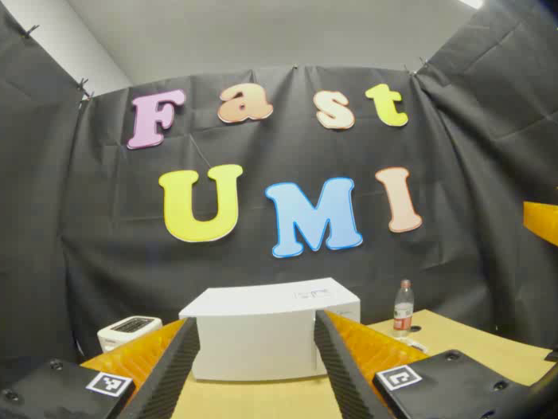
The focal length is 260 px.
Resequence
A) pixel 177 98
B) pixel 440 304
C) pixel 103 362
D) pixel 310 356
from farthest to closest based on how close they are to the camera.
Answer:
pixel 177 98, pixel 440 304, pixel 310 356, pixel 103 362

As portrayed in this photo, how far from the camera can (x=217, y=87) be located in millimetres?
1164

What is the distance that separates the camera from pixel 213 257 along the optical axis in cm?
93.9

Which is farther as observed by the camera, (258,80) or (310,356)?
(258,80)

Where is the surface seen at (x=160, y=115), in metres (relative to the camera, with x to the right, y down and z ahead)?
(-0.584, -0.534, 1.094)

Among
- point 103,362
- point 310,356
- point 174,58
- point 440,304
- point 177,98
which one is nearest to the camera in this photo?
point 103,362

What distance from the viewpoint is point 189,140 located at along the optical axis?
106.9 cm

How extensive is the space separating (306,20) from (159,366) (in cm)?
276.9

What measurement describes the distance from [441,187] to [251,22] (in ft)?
7.577

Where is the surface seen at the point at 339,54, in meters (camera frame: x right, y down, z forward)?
(0.718, -1.883, 2.236)

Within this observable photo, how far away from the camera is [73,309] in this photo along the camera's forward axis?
0.801 m

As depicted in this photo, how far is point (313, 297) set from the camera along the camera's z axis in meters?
0.627

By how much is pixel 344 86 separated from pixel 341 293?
3.852ft

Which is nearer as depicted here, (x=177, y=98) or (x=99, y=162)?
(x=99, y=162)

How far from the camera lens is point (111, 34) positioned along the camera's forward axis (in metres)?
1.545

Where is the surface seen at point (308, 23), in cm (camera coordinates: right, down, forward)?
(36.3, -203.7, 184.2)

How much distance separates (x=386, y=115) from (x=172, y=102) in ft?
3.691

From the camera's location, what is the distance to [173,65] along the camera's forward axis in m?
2.264

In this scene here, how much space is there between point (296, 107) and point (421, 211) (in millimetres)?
818

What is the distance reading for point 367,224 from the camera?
1.034 meters

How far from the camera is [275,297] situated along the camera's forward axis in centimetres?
66.6

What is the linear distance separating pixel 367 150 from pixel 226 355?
1.073 metres

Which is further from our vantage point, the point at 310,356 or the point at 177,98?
the point at 177,98
